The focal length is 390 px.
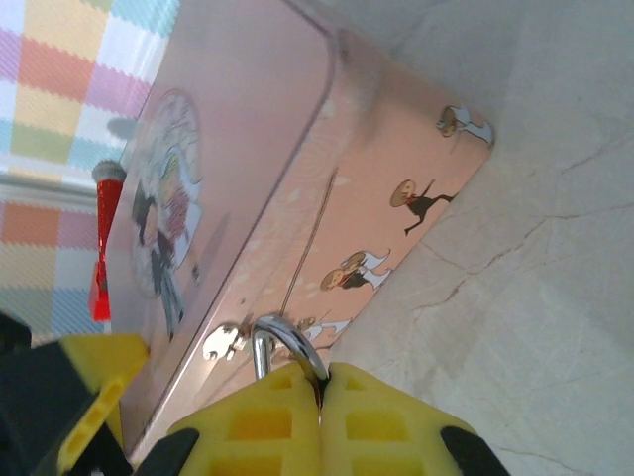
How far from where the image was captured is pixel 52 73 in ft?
1.887

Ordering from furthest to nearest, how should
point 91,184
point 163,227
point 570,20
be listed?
point 91,184
point 163,227
point 570,20

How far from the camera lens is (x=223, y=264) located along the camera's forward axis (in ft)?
0.487

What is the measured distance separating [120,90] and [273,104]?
0.607 metres

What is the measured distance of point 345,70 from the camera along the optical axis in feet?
0.346

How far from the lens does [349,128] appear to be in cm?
11.6

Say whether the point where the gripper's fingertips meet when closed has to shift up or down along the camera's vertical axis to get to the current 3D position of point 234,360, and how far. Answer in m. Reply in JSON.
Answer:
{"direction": "down", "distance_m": 0.020}

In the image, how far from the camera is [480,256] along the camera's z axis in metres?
0.156

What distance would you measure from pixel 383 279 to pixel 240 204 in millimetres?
84

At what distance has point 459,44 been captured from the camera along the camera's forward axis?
175 millimetres

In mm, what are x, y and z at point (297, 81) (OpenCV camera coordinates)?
(-4, -48, 119)

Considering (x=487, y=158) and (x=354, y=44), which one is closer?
(x=354, y=44)

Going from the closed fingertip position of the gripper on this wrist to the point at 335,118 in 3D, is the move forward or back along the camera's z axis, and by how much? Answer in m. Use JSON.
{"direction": "forward", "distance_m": 0.020}

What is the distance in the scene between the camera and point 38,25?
20.11 inches

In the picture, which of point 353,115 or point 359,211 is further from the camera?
point 359,211

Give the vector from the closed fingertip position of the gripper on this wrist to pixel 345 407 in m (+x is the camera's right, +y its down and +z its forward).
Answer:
(0.004, -0.005, -0.022)

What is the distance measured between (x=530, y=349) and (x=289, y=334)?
0.098m

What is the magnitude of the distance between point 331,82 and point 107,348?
0.169 metres

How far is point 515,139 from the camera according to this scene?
0.151 metres

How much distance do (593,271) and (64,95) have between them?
72.7 centimetres

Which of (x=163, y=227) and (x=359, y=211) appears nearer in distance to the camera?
(x=359, y=211)

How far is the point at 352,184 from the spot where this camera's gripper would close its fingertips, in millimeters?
69

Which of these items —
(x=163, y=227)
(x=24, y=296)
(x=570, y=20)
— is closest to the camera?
(x=570, y=20)

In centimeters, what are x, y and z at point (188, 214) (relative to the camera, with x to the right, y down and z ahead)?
(-5.8, -1.2, 18.1)

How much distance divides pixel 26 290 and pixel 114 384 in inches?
26.21

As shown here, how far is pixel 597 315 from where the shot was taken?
123 millimetres

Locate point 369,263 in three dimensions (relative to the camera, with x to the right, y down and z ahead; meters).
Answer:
(0.026, 0.011, 0.174)
